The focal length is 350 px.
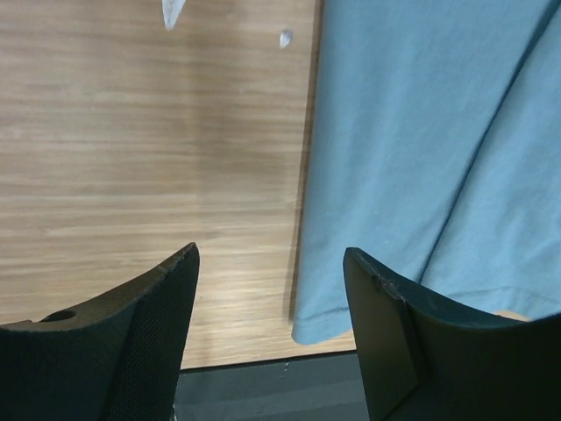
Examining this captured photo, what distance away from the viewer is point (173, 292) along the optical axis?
0.372 ft

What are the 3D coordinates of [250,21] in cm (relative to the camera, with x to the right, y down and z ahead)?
(-1.3, -7.9, 14.2)

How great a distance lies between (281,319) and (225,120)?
14.0cm

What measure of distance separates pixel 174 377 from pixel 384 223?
14.4cm

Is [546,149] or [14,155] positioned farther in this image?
[546,149]

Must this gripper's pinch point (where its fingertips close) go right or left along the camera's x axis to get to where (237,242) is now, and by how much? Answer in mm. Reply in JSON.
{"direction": "left", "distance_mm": 21}

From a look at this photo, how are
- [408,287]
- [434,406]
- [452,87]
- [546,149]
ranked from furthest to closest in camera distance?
[546,149] → [452,87] → [408,287] → [434,406]

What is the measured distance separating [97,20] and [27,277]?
0.135 metres

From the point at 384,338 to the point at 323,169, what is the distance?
0.339 ft

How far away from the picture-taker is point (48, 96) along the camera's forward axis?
0.462 feet

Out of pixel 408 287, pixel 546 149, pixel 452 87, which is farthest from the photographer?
pixel 546 149

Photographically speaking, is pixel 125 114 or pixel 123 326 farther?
pixel 125 114

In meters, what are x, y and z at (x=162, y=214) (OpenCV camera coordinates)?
(-0.061, 0.001, 0.178)

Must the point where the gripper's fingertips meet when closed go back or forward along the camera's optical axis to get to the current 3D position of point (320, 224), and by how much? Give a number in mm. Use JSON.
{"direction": "forward", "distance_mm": 50}

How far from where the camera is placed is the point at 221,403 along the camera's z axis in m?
0.265

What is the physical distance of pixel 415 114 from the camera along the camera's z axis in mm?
177

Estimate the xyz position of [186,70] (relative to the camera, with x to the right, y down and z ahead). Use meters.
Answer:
(-0.041, -0.061, 0.146)

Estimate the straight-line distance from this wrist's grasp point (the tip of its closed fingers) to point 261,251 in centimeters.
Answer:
5.4

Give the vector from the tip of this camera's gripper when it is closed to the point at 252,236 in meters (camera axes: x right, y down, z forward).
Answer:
(-0.013, -0.005, 0.046)

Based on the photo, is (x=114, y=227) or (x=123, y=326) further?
(x=114, y=227)

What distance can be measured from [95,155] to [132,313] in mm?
104

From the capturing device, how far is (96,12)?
0.427ft

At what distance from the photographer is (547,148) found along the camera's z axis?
0.202 m

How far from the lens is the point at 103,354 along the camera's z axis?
0.219 ft

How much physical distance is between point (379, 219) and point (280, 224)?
0.061m

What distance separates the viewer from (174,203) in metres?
0.176

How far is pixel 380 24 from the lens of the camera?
151 mm
